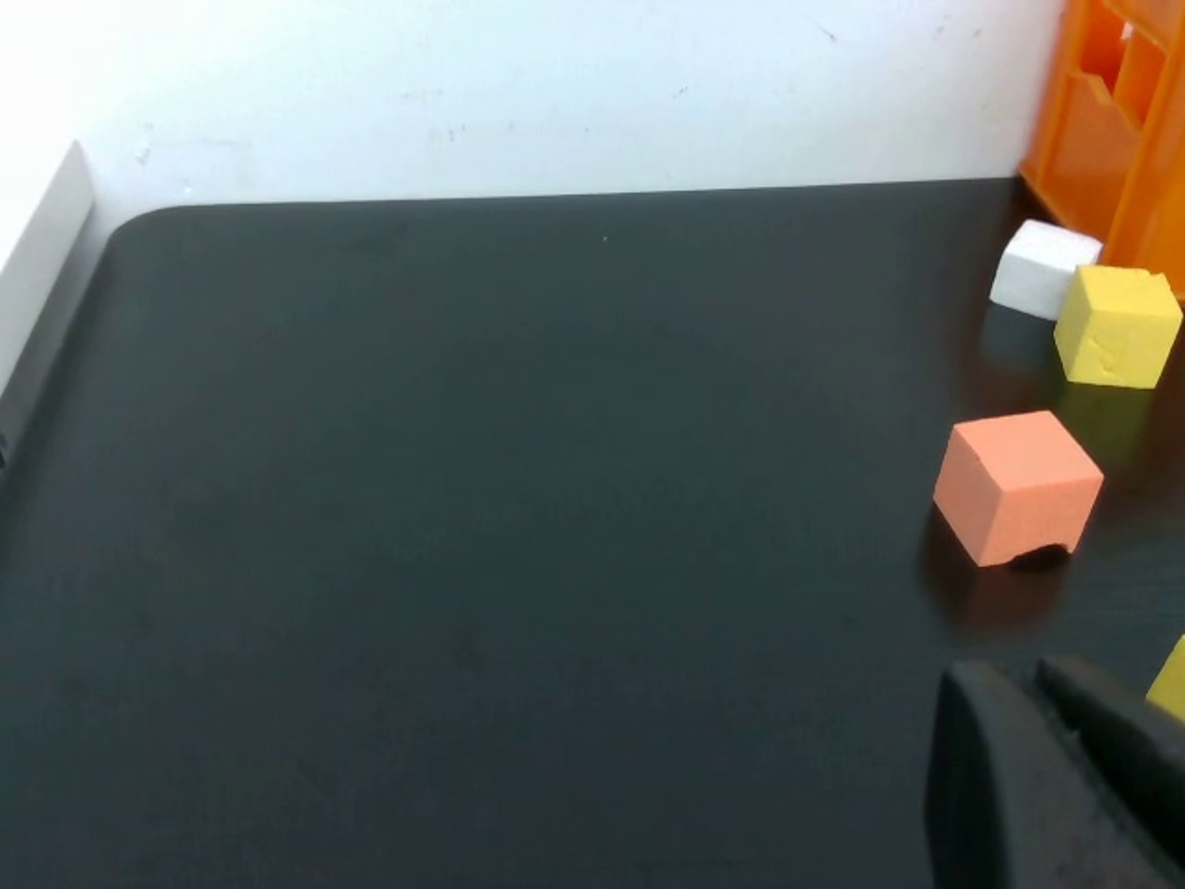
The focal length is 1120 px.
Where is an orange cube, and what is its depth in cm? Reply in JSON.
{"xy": [1019, 486], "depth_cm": 36.6}
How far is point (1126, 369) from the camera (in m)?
0.464
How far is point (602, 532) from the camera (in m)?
0.402
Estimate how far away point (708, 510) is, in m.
0.411
